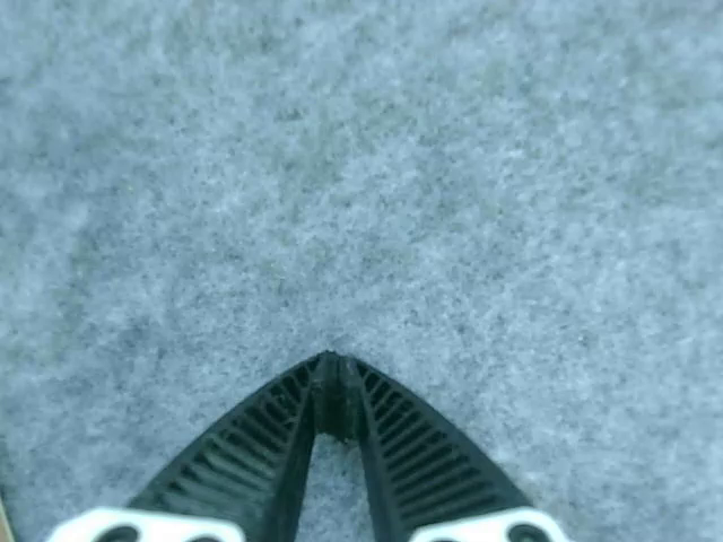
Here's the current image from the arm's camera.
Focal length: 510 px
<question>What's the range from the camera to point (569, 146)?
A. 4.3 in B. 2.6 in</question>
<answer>A</answer>
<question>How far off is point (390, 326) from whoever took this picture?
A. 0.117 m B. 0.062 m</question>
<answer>A</answer>
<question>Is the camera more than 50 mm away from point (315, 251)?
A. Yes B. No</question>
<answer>A</answer>
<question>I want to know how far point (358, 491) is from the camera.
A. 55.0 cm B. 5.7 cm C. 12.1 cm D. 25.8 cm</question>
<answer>C</answer>
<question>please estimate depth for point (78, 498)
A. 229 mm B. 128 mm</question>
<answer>B</answer>
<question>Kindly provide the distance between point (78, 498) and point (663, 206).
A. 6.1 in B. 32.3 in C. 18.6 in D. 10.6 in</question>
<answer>A</answer>
